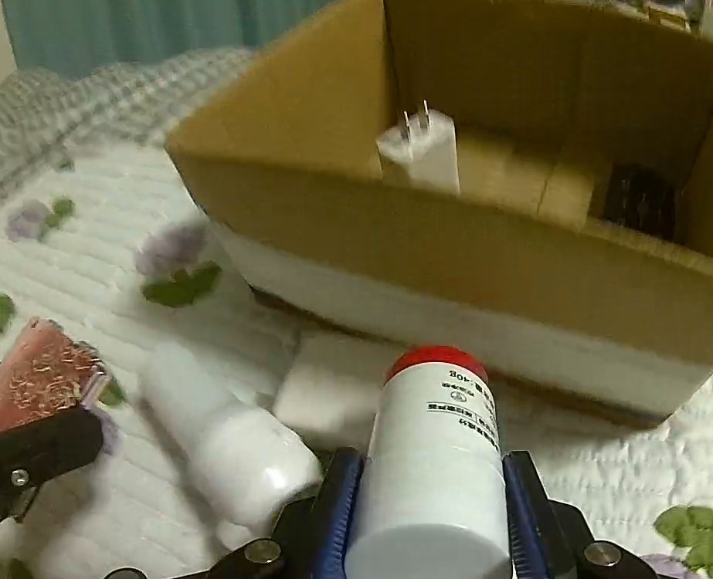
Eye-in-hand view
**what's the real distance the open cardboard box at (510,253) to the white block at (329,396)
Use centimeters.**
As the crow flies, the open cardboard box at (510,253) to the white block at (329,396) is 9.8 cm.

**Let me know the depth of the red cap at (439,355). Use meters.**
The distance from the camera to the red cap at (439,355) is 0.136 m.

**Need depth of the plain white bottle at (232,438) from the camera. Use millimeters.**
The distance between the lens and the plain white bottle at (232,438) is 164 mm.

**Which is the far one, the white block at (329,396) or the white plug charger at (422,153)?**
Seen from the camera, of the white block at (329,396) and the white plug charger at (422,153) the further one is the white plug charger.

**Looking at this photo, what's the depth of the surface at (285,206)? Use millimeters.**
Looking through the camera, the surface at (285,206) is about 162 mm away.

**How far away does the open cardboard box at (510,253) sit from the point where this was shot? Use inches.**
The open cardboard box at (510,253) is at a depth of 5.1 in.

